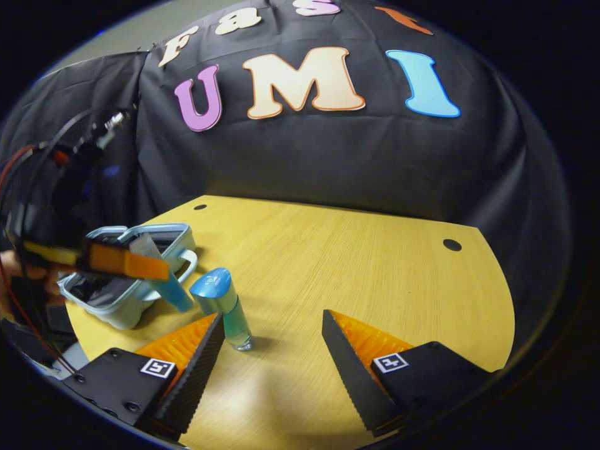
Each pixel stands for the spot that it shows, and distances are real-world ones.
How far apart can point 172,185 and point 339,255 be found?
0.901 m

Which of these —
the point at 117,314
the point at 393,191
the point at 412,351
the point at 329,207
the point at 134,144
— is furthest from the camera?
the point at 134,144

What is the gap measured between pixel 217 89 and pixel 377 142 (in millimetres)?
591

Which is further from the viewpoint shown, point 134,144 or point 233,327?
point 134,144

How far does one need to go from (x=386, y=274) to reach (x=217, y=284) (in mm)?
296

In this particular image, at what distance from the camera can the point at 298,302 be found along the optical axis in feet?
0.952

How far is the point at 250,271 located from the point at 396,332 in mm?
280

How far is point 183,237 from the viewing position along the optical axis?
0.367m

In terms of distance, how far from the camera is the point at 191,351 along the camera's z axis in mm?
75

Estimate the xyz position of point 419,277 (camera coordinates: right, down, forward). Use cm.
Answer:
(22.5, 10.6, 31.7)

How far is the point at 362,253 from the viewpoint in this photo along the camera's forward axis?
0.405 metres

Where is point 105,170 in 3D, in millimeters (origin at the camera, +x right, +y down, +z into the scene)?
(-950, -336, 619)

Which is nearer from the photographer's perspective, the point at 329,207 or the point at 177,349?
the point at 177,349

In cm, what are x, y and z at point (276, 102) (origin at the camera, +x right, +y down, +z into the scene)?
(-5.7, -44.3, 52.9)

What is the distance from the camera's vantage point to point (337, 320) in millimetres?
125

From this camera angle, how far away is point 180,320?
0.245 meters

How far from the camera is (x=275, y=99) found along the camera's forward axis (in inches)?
20.67

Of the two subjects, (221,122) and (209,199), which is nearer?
(221,122)

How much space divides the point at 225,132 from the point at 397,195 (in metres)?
0.626

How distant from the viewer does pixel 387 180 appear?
1.788 feet

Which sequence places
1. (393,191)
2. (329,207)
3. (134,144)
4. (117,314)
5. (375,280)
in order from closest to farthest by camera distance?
(117,314)
(375,280)
(393,191)
(329,207)
(134,144)

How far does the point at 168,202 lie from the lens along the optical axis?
2.941 feet

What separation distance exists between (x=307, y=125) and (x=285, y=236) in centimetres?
38.0
